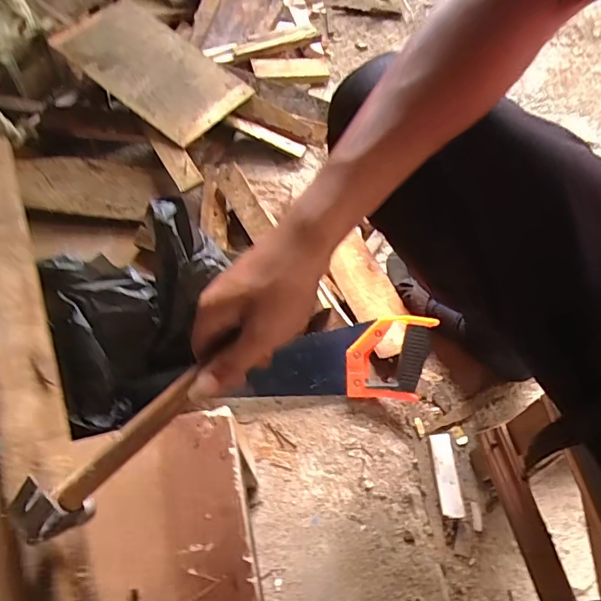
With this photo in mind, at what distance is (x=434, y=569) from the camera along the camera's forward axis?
0.582 m

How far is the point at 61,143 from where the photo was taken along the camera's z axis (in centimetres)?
94.7

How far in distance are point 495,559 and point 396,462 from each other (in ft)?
0.542

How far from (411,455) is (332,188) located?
1.544 feet

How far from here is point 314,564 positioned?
572 mm

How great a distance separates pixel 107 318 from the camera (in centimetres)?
65.2

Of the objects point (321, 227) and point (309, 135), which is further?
point (309, 135)

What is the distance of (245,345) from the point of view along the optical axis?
0.319 meters

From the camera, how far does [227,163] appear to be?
848mm

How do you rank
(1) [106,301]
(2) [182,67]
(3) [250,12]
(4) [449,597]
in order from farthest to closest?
(3) [250,12] → (2) [182,67] → (1) [106,301] → (4) [449,597]

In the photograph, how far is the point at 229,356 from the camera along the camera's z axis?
1.063 ft

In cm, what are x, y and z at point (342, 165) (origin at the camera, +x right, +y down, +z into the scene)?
(2.7, -8.6, 31.4)

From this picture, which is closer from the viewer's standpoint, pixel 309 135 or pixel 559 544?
pixel 559 544

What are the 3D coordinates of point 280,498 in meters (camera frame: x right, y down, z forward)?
(-0.026, 0.252, 0.615)

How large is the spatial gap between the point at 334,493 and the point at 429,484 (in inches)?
5.25

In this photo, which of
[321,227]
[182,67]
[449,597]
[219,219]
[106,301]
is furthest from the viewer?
[182,67]

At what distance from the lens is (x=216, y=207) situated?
83.1 cm

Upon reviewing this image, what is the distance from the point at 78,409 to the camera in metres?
0.633

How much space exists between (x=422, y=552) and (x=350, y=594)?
10.1cm

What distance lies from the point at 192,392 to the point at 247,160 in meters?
0.656

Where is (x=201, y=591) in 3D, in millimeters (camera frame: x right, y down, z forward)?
(-78, 229, 379)

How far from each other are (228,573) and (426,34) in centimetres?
42.4

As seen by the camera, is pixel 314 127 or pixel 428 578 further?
pixel 314 127
